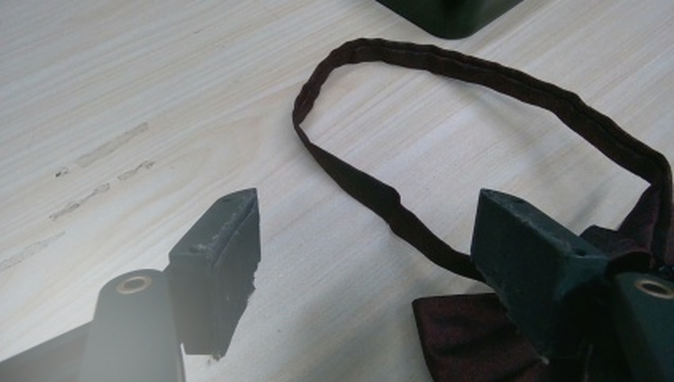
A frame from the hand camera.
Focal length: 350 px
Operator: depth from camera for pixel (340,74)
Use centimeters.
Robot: 19.6 centimeters
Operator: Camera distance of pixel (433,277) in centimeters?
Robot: 13.6 centimeters
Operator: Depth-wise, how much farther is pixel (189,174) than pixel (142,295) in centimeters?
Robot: 10.6 centimeters
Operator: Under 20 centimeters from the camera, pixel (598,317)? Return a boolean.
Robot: True
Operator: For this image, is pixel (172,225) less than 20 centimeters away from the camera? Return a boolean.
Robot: True
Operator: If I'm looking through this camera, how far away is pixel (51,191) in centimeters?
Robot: 16.8 centimeters
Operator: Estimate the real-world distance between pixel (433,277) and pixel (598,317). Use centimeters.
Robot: 7.1 centimeters
